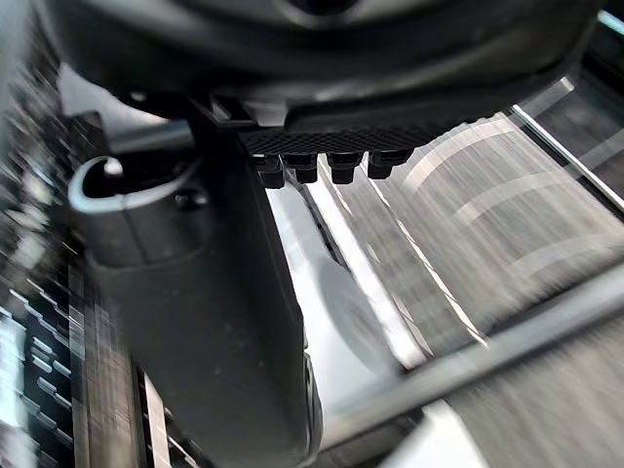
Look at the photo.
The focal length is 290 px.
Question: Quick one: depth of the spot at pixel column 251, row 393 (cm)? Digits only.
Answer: 7

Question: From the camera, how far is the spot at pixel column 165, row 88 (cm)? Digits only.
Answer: 5

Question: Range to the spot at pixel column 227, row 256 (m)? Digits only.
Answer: 0.05

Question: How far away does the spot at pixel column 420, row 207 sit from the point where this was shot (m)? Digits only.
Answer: 0.73

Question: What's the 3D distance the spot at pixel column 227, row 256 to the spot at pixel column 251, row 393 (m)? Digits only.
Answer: 0.04

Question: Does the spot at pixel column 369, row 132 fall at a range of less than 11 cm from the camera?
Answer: Yep.

